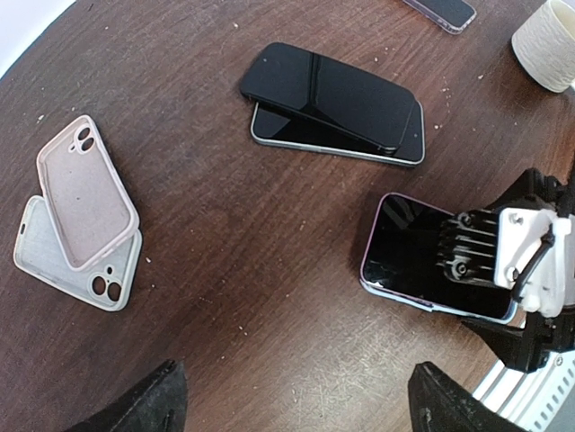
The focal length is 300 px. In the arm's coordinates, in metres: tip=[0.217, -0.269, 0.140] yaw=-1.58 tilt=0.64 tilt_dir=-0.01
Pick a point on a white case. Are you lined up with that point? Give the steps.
White case: pixel (72, 261)
Spot straight below the gripper: (298, 331)
Gap right in the picture ≈ -0.186 m
Gap up in the picture ≈ 0.044 m
Picture right, in the arm's axes = (cos(yaw), sin(yaw)) = (cos(-1.58), sin(-1.58)) = (-0.009, -1.000)
Picture up, in the arm's axes = (-sin(yaw), cos(yaw)) = (1.000, -0.009)
Move = gap right * picture right + gap up * picture up = -0.186 * (-0.009, -1.000) + 0.044 * (1.000, -0.009) = (0.046, 0.186) m
Goal = tip + move = (0.217, -0.269) + (0.046, 0.186) = (0.263, -0.083) m
Length of the move = sqrt(0.046^2 + 0.186^2) = 0.192 m
Lined up (within 0.02 m)? 0.192 >= 0.02, so no
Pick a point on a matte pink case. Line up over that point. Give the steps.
Matte pink case: pixel (85, 193)
Spot straight below the gripper: (298, 331)
Gap right in the picture ≈ -0.188 m
Gap up in the picture ≈ 0.104 m
Picture right, in the arm's axes = (cos(yaw), sin(yaw)) = (cos(-1.58), sin(-1.58)) = (-0.009, -1.000)
Picture up, in the arm's axes = (-sin(yaw), cos(yaw)) = (1.000, -0.009)
Move = gap right * picture right + gap up * picture up = -0.188 * (-0.009, -1.000) + 0.104 * (1.000, -0.009) = (0.106, 0.187) m
Goal = tip + move = (0.217, -0.269) + (0.106, 0.187) = (0.323, -0.082) m
Length of the move = sqrt(0.106^2 + 0.187^2) = 0.215 m
Already lined up (within 0.02 m)? 0.215 >= 0.02, so no
